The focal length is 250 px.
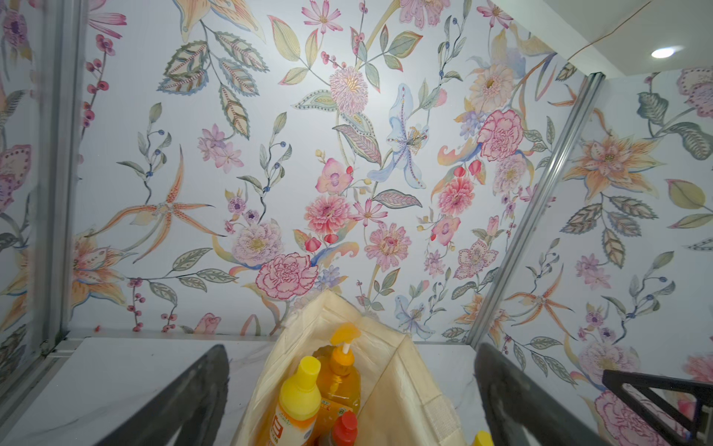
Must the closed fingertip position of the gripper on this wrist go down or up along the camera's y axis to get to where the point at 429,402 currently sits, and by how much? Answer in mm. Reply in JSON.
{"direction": "down", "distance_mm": 169}

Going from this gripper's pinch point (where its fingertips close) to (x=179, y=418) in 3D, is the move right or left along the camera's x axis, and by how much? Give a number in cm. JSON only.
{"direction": "left", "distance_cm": 4.9}

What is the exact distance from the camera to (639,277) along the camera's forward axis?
62.4 centimetres

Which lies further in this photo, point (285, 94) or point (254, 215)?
point (254, 215)

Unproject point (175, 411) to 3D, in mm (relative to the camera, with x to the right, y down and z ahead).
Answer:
(-49, 50, 68)

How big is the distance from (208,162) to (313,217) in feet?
0.845

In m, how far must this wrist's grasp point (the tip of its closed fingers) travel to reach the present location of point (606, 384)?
0.328

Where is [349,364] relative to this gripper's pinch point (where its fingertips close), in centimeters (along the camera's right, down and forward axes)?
(-0.6, 15.0, 27.0)

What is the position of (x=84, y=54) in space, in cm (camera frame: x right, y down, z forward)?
(-44.7, -25.4, 41.5)

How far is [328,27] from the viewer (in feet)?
1.727

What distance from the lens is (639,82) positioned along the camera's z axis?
2.266 feet

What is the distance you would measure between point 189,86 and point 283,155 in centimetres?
20.5

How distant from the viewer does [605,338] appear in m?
0.658

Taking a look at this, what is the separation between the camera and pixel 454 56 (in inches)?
25.04

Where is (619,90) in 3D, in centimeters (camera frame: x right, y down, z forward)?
(77.8, -34.6, 72.8)

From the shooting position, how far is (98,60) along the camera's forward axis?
0.423 meters

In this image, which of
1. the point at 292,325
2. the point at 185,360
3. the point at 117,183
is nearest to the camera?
the point at 292,325

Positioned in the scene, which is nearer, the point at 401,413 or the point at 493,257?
the point at 401,413

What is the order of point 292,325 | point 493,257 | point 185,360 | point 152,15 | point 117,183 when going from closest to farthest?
point 292,325 → point 152,15 → point 117,183 → point 185,360 → point 493,257

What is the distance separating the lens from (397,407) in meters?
0.344

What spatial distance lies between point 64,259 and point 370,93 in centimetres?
70.0

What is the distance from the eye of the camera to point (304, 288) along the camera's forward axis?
69.3 cm

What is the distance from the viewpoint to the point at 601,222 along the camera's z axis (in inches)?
28.05

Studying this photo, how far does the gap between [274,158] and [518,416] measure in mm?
571

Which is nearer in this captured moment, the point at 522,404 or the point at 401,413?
the point at 522,404

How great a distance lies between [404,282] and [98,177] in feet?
2.567

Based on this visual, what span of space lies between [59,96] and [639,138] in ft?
4.175
